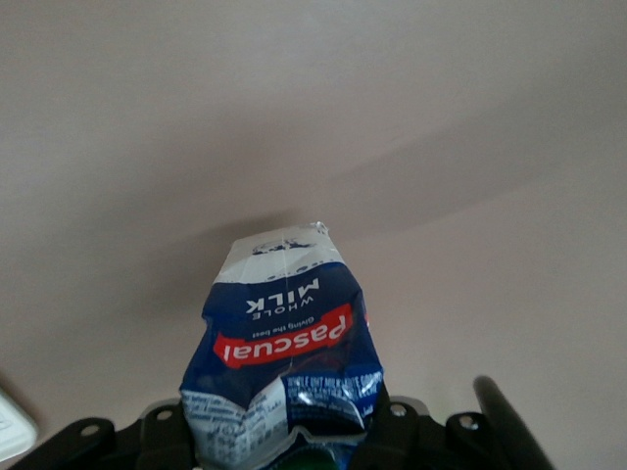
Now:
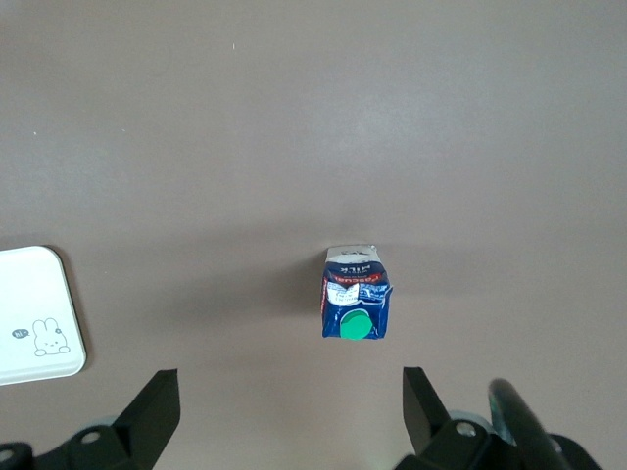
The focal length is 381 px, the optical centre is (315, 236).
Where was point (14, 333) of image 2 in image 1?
out of view
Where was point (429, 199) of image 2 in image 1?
[432, 112]
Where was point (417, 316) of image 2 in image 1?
[440, 270]
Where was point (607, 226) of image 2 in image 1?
out of view
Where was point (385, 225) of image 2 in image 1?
[377, 166]
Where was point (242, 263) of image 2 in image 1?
[193, 266]
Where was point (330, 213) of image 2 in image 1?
[295, 169]
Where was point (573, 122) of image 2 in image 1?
out of view
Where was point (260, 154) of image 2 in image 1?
[164, 106]
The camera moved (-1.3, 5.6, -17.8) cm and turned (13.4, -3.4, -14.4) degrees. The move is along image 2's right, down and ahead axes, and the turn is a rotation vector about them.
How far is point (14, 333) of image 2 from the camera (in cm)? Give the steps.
In image 1: out of view, so can't triangulate
Depth by eye ≈ 61.4 cm
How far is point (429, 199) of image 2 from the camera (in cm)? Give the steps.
In image 1: (432, 112)
Lens distortion: small
With the camera's turn undone = (432, 112) rotated by (-13.4, 3.4, 14.4) degrees = (468, 237)
Disparity in x = 468 − 429 = 39 px
Pixels from centre = 468 − 315 = 153 px
Depth = (focal length × move right − pixels from centre × move ahead) / disparity = (381 × (-1.3) − 153 × (-17.8)) / 39 = (-495.3 − (-2723.4)) / 39 = 2228.1 / 39 = 57.1 cm
